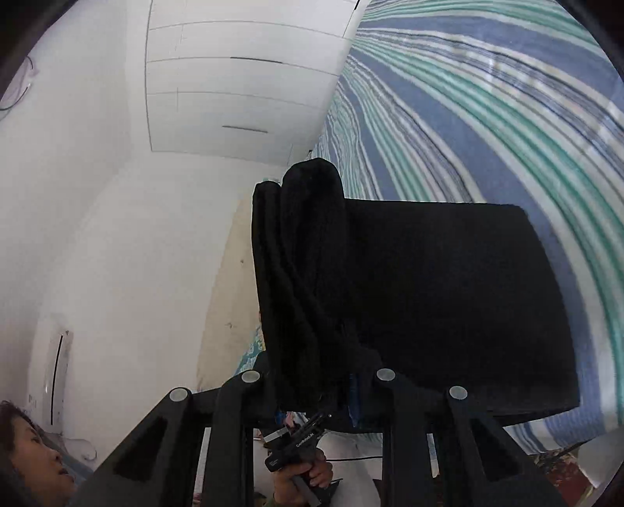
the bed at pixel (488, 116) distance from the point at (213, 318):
1.47m
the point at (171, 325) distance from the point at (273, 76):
2.24m
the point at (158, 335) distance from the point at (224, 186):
1.52m
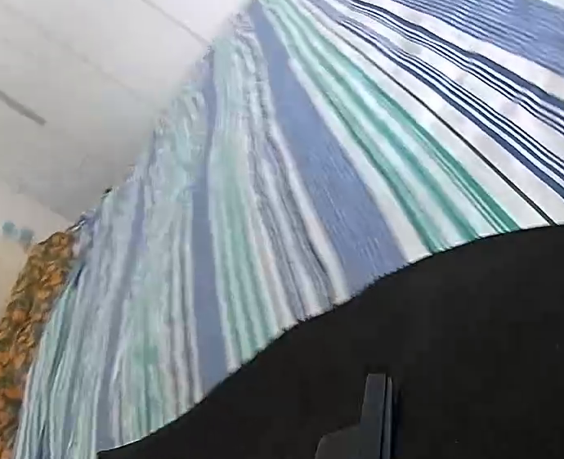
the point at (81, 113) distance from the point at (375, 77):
2.20m
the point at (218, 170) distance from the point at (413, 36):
0.39m
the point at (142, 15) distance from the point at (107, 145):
0.66m
